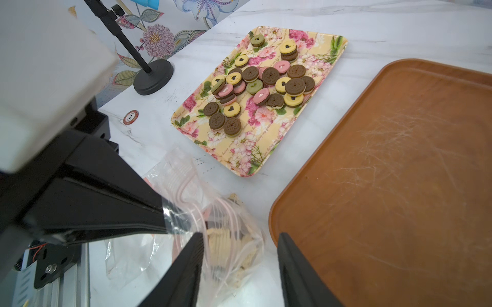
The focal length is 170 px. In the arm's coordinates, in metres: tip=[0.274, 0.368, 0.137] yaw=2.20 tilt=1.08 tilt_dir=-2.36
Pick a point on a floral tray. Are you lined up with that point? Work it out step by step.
Floral tray: at (266, 148)
Where the gripper would land if lowered vertically: (271, 258)
Gap right in the image ~ 0.005 m (measured parallel to the ground, though from here the point appears left of the landing spot)
Gap up in the image ~ 0.131 m
Image right, in the arm's axes = (cos(yaw), sin(yaw)) = (cos(2.20), sin(2.20)) = (-0.589, 0.808)
Image up, in the arm's axes = (-sin(yaw), cos(yaw)) = (-0.808, -0.589)
Move = gap right * image right + gap up * image up = 0.005 * (-0.589, 0.808) + 0.131 * (-0.808, -0.589) = (-0.109, -0.073) m
New position = tip + move = (0.274, 0.368) + (-0.109, -0.073) = (0.165, 0.295) m
Distance to move = sqrt((-0.109)**2 + (-0.073)**2) = 0.131 m
Lined up (within 0.02 m)? 0.131 >= 0.02, so no
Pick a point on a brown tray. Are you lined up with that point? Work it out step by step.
Brown tray: at (399, 185)
Where the gripper would land if lowered vertically: (271, 258)
Gap right in the image ~ 0.144 m
Gap up in the image ~ 0.061 m
Image right, in the arm's axes = (cos(yaw), sin(yaw)) = (cos(2.20), sin(2.20)) = (-0.589, 0.808)
Image up, in the arm's axes = (-sin(yaw), cos(yaw)) = (-0.808, -0.589)
Move = gap right * image right + gap up * image up = 0.144 * (-0.589, 0.808) + 0.061 * (-0.808, -0.589) = (-0.134, 0.080) m
New position = tip + move = (0.274, 0.368) + (-0.134, 0.080) = (0.140, 0.448) m
Distance to move = sqrt((-0.134)**2 + 0.080**2) = 0.156 m
Lined up (within 0.02 m)? 0.156 >= 0.02, so no
